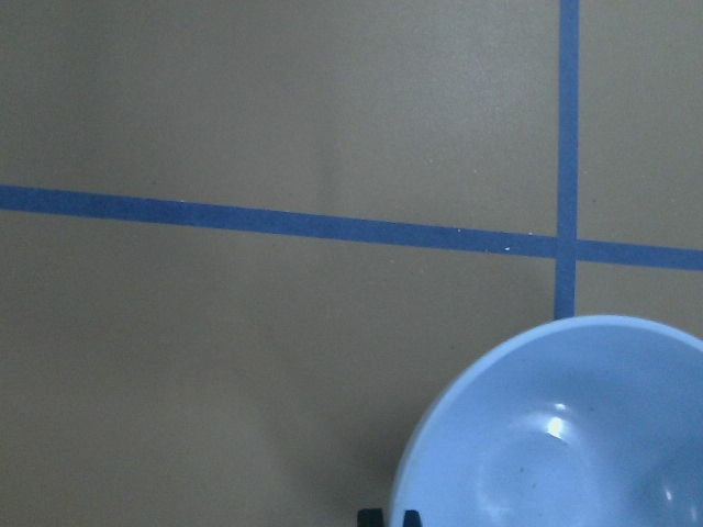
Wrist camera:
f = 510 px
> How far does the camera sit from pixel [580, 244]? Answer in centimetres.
Looks like 23.7 centimetres.
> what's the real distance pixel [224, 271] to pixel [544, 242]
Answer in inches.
I get 5.7 inches.
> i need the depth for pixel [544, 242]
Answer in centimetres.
Roughly 23.4 centimetres from the viewpoint.
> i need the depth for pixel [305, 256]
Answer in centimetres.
Estimated at 21.9 centimetres.
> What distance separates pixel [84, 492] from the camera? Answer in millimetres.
That's 201 millimetres.
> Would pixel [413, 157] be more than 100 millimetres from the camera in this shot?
Yes.
